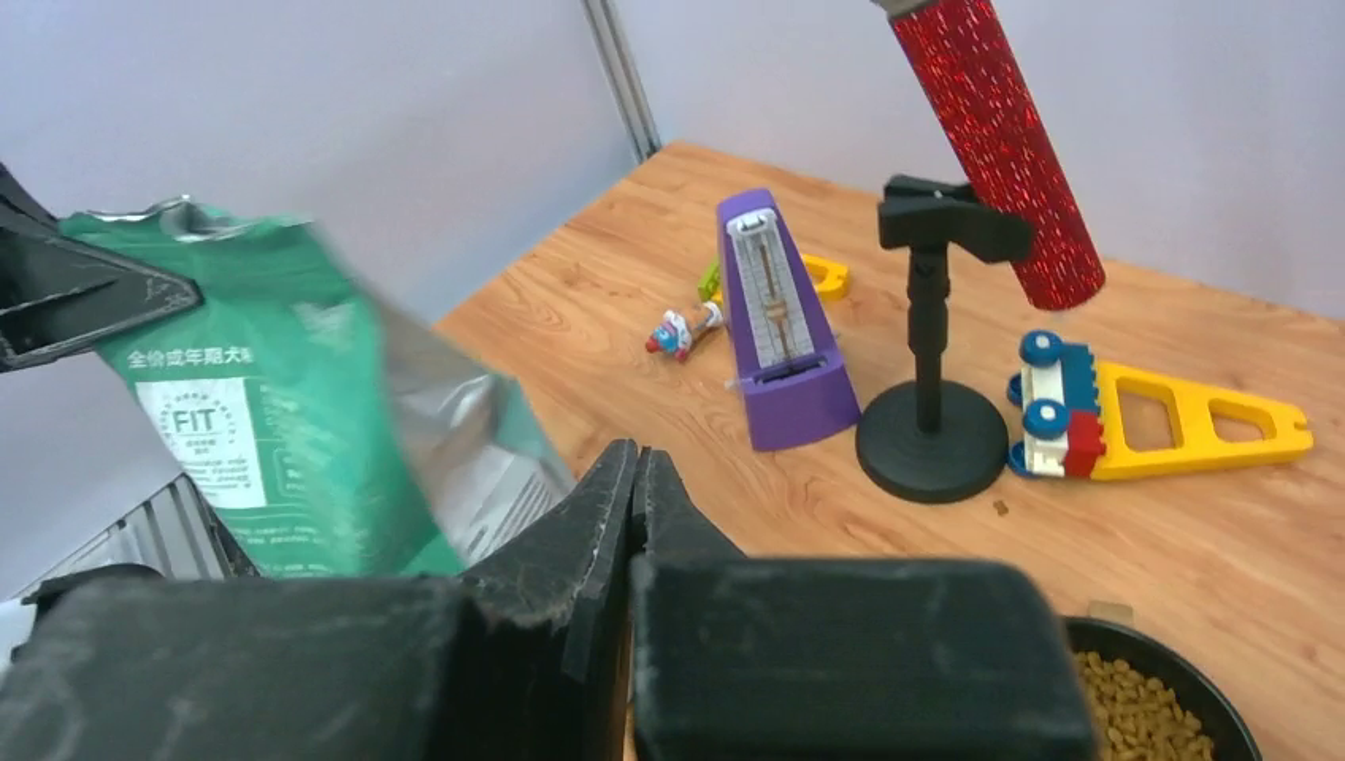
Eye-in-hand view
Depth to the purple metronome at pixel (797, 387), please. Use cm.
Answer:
Roughly 52.1 cm.
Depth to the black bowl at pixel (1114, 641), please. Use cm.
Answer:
Roughly 35.9 cm.
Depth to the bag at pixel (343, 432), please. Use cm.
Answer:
Roughly 31.5 cm.
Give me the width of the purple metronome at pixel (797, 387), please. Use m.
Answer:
Roughly 0.070 m.
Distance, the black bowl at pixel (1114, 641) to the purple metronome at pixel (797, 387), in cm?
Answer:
Roughly 25.1 cm.
